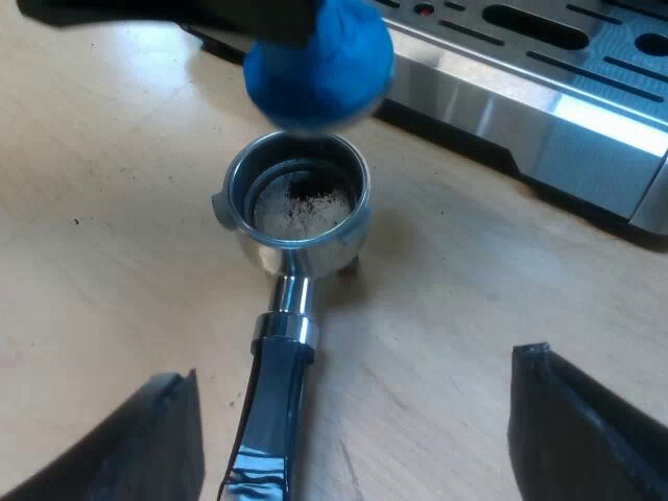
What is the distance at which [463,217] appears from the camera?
1.071 ft

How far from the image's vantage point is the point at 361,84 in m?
0.196

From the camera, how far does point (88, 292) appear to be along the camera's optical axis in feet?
1.011

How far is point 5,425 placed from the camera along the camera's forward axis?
27.1 centimetres

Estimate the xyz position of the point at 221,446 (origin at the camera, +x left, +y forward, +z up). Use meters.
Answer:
(0.050, 0.262, -0.076)

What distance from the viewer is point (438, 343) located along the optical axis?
28.6 centimetres

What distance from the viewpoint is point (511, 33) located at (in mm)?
319

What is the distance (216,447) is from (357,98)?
0.153m

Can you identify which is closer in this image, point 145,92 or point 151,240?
point 151,240

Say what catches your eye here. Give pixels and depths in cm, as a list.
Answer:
- holder (301,209): 27.3 cm
- worktop (104,261): 31.9 cm

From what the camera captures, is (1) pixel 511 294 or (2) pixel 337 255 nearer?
(2) pixel 337 255

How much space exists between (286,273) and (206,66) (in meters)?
0.201

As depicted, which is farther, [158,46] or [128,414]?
[158,46]

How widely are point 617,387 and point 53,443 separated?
236mm

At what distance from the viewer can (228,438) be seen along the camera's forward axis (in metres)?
0.264

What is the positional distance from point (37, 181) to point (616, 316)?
12.01 inches

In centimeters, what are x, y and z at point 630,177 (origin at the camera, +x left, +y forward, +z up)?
(-12.8, 28.6, 3.7)

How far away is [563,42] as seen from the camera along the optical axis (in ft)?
1.063
